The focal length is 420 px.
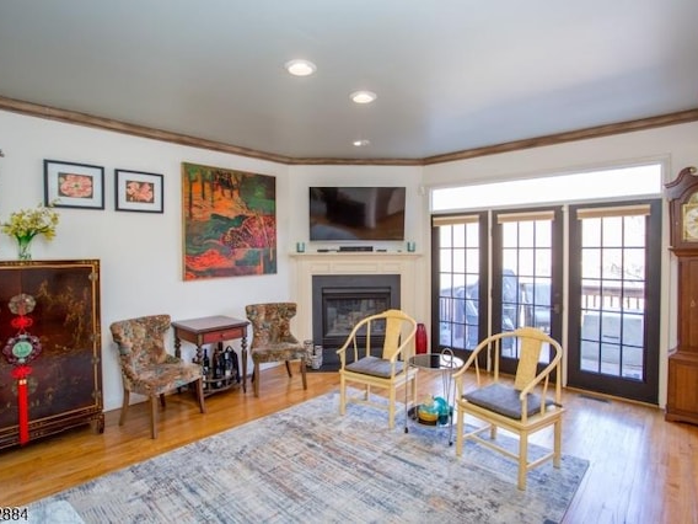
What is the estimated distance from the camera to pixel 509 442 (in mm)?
3295

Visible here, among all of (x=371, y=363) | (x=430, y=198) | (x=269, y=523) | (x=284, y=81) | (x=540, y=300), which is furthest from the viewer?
(x=430, y=198)

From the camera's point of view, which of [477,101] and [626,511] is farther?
[477,101]

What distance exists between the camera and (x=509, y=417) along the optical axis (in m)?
2.76

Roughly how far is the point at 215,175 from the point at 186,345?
189 centimetres

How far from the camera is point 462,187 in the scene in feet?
17.5

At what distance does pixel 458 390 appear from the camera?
306cm

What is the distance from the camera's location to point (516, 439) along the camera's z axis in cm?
336

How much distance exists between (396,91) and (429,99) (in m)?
0.32

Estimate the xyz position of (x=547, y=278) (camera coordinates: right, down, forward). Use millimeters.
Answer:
(2203, 184, 4672)

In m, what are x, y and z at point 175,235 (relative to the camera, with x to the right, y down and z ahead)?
(-1.83, -0.28, 4.50)

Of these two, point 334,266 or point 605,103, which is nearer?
point 605,103

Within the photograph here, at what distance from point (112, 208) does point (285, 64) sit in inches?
93.1

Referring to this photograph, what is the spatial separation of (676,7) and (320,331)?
4.48 m

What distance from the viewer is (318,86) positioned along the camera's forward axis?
311 cm

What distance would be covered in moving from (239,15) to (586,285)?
4063mm

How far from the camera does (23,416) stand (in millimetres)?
3133

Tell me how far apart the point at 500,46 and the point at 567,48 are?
1.37ft

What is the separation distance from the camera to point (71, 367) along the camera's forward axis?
343 cm

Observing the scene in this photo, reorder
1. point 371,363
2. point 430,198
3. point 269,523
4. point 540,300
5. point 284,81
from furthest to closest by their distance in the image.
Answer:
1. point 430,198
2. point 540,300
3. point 371,363
4. point 284,81
5. point 269,523

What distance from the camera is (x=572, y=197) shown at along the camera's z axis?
4.45 meters

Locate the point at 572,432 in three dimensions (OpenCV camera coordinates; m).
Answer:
(1.86, 1.41, 3.50)

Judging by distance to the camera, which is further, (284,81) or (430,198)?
(430,198)
